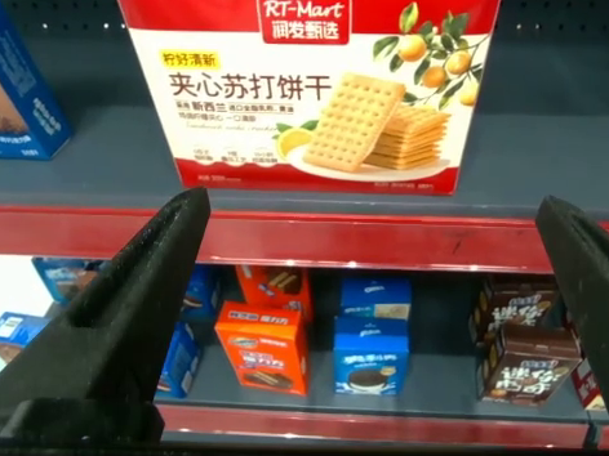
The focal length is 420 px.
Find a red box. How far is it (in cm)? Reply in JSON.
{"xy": [312, 81], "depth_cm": 27.7}
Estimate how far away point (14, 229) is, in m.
0.348
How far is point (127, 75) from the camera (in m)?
0.463
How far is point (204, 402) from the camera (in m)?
0.637
